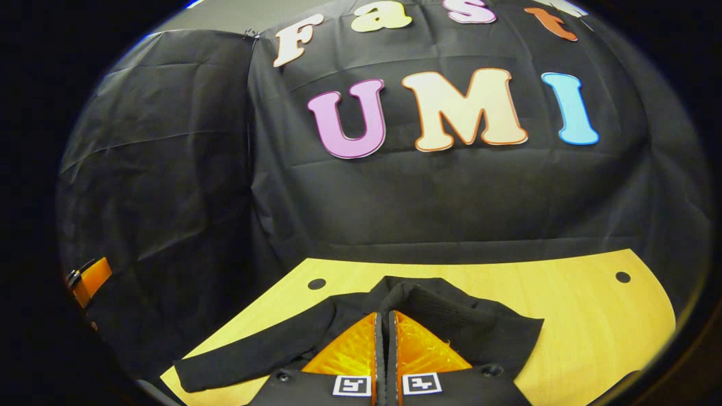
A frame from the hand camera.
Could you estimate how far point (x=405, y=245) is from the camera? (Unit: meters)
about 0.802 m
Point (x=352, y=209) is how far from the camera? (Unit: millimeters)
about 844 mm
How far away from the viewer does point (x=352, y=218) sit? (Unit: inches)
about 33.7 in
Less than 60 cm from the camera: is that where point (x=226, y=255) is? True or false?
false
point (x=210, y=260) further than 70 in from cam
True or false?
false
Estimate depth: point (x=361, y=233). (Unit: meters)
about 0.859 m
